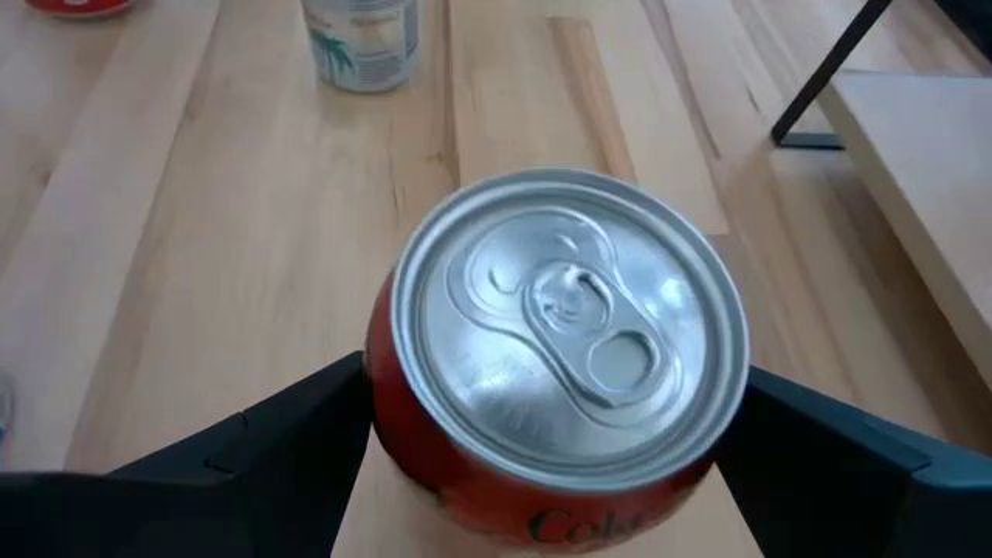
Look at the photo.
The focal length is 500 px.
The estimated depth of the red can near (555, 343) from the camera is 7.3 centimeters.
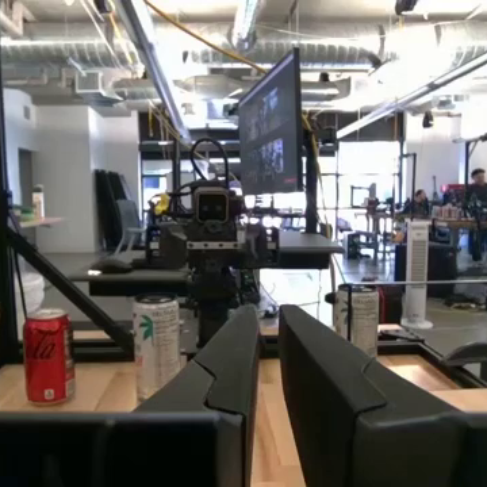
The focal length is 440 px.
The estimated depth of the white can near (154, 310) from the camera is 53.4 centimeters.
